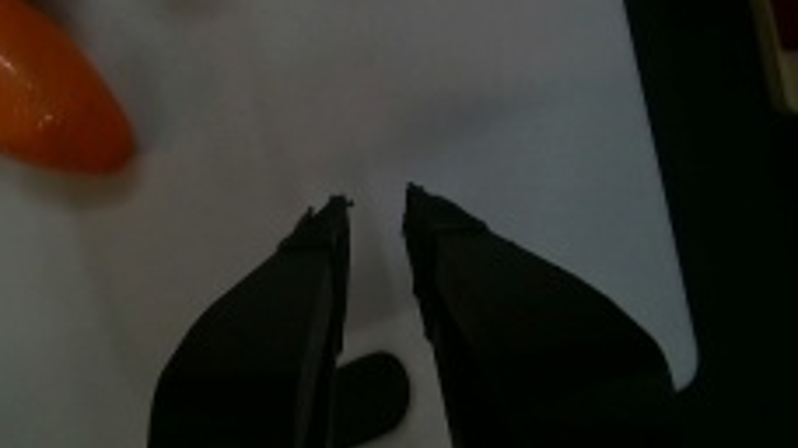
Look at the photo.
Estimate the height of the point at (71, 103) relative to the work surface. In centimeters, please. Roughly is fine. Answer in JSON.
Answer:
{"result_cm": 2}
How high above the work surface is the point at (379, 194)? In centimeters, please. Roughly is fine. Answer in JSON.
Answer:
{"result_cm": 0}
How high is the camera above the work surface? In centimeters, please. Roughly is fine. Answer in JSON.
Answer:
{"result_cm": 19}
